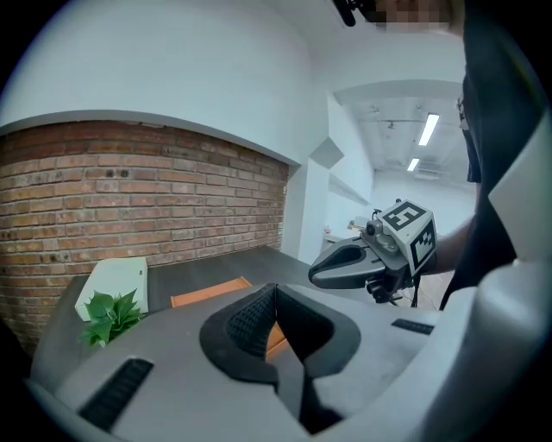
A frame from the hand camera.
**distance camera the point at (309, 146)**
From where the picture was taken, the point at (309, 146) is about 935 millimetres away.

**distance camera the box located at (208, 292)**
From where the picture was taken, the box located at (208, 292) is about 348 millimetres away.

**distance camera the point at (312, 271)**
From where the picture was taken, the point at (312, 271) is about 180 millimetres away.

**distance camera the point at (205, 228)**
From where the picture was taken, the point at (205, 228) is about 690 millimetres away.

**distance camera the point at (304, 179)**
From where the picture was taken, the point at (304, 179) is about 1006 millimetres away.

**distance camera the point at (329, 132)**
From where the picture was taken, the point at (329, 132) is about 822 millimetres away.

